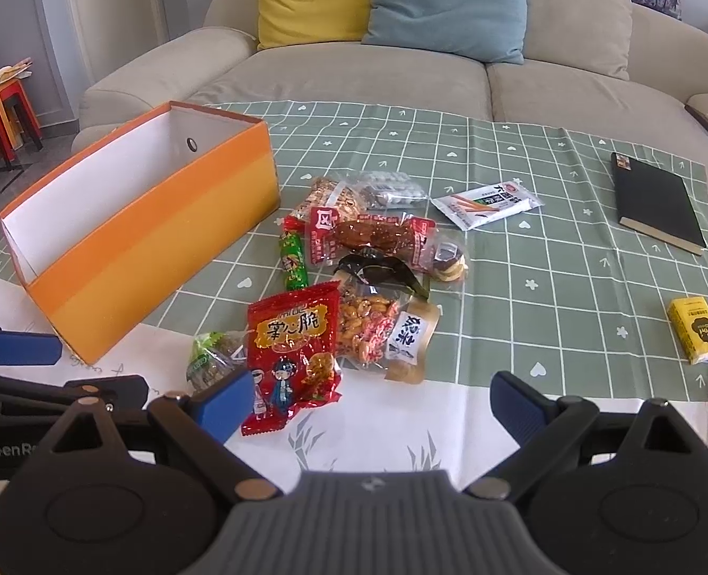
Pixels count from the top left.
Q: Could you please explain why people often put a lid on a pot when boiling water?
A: A lid traps heat and steam, so the water boils sooner.
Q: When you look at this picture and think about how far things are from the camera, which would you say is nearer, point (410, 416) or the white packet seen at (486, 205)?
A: point (410, 416)
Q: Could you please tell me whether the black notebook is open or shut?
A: It is shut.
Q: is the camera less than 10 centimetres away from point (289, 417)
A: no
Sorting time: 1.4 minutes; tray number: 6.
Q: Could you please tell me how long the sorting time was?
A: The sorting time was 1.4 minutes.
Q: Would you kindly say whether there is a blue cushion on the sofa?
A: Yes, there is a blue cushion on the sofa.
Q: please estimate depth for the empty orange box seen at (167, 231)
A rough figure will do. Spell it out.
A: thirty-five centimetres
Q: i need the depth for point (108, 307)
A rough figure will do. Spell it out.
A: thirty-three centimetres
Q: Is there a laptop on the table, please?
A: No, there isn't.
